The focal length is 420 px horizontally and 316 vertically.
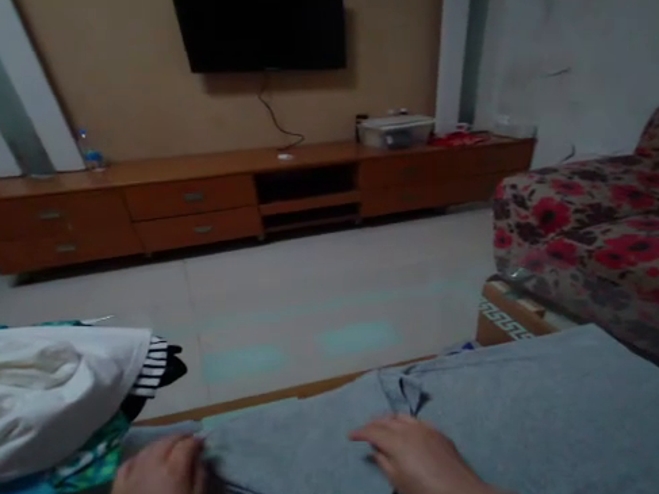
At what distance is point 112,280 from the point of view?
1.951m

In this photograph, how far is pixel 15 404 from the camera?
1.492ft

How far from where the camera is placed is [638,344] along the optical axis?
42.28 inches

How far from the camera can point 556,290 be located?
4.026ft

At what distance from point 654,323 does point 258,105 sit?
6.396ft

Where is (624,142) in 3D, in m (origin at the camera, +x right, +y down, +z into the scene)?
(1.320, -0.622, 1.820)

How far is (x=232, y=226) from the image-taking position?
193.3cm

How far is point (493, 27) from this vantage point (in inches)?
84.15

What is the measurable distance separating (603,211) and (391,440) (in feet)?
3.804

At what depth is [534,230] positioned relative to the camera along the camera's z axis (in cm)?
122.8

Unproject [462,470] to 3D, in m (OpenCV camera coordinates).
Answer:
(0.106, 0.236, 0.328)

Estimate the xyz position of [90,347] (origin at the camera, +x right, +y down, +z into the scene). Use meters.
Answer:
(-0.302, 0.170, 0.551)

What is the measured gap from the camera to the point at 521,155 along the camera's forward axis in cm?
234.6

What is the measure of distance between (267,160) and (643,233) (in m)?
1.548

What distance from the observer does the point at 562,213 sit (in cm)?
113.1

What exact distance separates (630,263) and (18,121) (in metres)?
2.191
